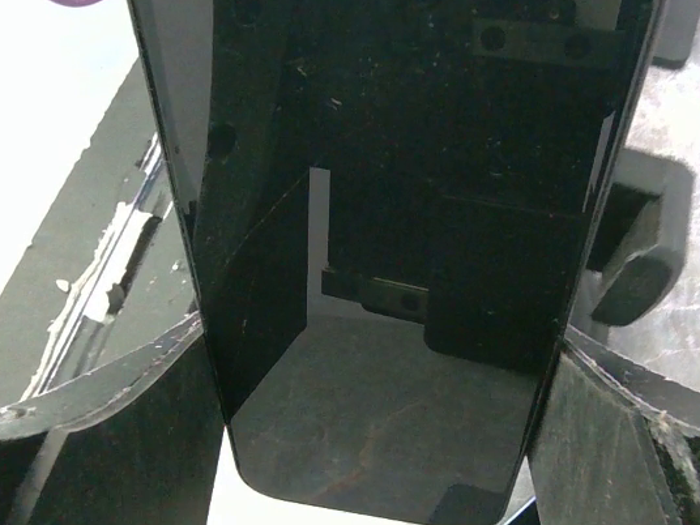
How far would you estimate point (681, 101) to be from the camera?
0.339 meters

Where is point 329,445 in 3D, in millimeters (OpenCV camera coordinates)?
(-4, 42, 131)

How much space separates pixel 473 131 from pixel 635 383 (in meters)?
0.048

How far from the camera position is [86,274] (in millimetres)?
332

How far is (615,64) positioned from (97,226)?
0.331 meters

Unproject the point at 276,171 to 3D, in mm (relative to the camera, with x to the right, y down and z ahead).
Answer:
(-12, -15, 91)

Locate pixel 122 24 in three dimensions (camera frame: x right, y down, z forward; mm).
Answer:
(-170, -179, 425)

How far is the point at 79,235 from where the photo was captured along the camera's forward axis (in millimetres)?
345

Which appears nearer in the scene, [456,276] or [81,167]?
[456,276]

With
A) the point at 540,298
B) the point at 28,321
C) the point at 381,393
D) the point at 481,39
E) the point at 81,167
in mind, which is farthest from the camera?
the point at 81,167

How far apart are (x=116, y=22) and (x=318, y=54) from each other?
1.364 ft

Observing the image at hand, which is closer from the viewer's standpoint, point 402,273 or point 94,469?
point 94,469

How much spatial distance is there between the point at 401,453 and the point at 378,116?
7.9 centimetres

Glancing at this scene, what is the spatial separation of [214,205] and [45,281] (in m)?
0.282

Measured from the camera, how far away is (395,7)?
74mm

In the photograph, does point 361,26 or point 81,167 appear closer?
point 361,26

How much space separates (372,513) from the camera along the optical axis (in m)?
0.146

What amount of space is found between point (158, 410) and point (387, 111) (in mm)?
61

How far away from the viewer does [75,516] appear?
7.2 cm

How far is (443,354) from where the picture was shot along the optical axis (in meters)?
0.108

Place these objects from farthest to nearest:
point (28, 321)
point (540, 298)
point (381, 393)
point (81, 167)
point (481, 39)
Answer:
1. point (81, 167)
2. point (28, 321)
3. point (381, 393)
4. point (540, 298)
5. point (481, 39)

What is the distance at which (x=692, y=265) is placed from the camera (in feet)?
0.958

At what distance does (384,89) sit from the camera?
8.0 centimetres
